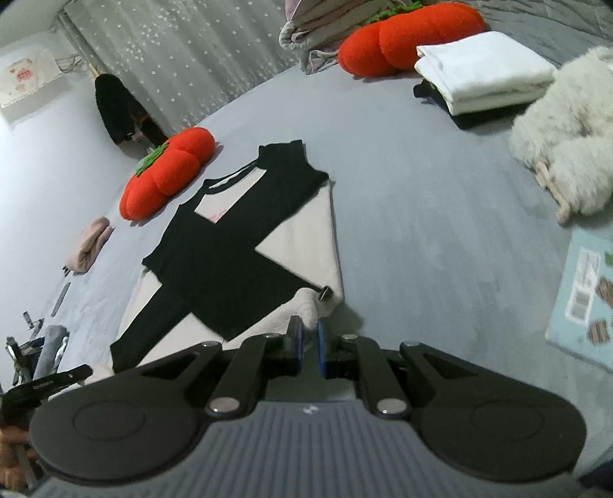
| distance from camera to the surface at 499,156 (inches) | 10 |
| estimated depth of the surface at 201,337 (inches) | 11 |
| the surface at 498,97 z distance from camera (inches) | 10 |
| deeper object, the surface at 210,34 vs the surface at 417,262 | surface at 210,34 |
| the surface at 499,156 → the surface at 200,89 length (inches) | 106 |
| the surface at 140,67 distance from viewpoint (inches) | 76 |
